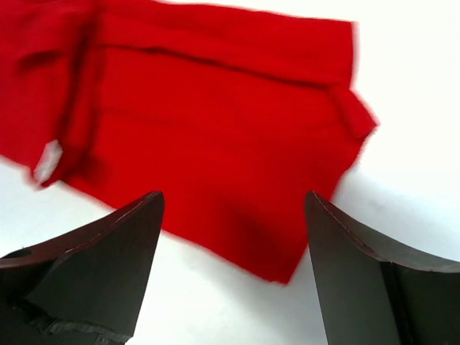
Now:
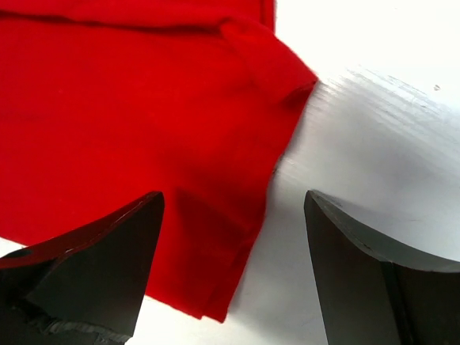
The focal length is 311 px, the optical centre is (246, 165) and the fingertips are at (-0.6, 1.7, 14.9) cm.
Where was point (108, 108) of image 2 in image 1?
[226, 125]
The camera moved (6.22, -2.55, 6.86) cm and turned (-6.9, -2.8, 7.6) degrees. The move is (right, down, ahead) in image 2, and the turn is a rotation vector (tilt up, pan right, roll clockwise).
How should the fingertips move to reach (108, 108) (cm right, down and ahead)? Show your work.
Same point in image 1: (226, 125)
Lens distortion: small
With the camera's turn undone = (226, 125) rotated by (6.9, 2.8, -7.6) degrees = (233, 88)
Shift in x = 233 - 108 = 125 px
Pixels from centre = 233 - 246 = -13 px
Depth = (focal length × move right - pixels from centre × move ahead) / shift = (311 × 6.22 - (-13) × 6.86) / 125 = (1934.42 - (-89.18)) / 125 = 2023.6 / 125 = 16.2 cm
Right of the camera = (x - centre x) × depth / focal length = (108 - 246) × 16.2 / 311 = -7.2 cm
Down from the camera = (y - centre y) × depth / focal length = (108 - 165) × 16.2 / 311 = -3.0 cm
Offset = (right, down, depth) - fingertips = (-7.2, -3.0, 16.2) - (-0.6, 1.7, 14.9) = (-6.6, -4.7, 1.3) cm
If I closed now, would that point be between the fingertips? no
